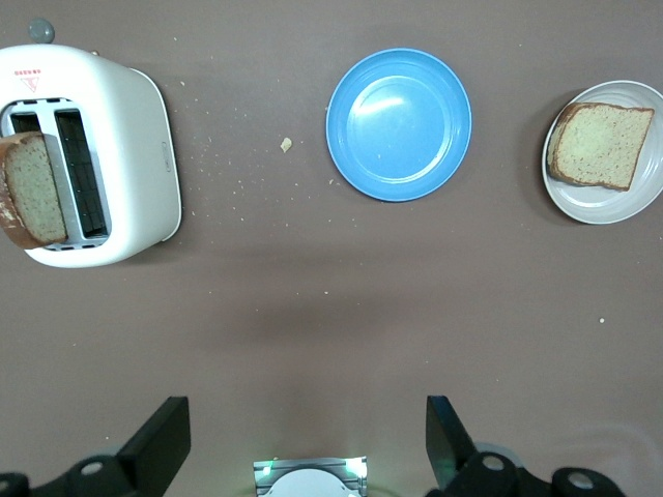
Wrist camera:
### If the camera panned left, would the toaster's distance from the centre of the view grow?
No

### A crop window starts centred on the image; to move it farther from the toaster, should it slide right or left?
Right

